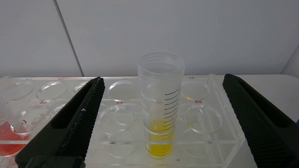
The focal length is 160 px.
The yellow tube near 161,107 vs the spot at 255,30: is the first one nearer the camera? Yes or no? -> Yes.
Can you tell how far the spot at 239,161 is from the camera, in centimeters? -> 17 centimeters.
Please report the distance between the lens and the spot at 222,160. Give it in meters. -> 0.17 meters.
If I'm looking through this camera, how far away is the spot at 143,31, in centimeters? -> 26 centimeters.
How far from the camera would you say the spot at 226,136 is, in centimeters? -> 19 centimeters.
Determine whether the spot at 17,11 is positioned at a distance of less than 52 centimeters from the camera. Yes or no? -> Yes.
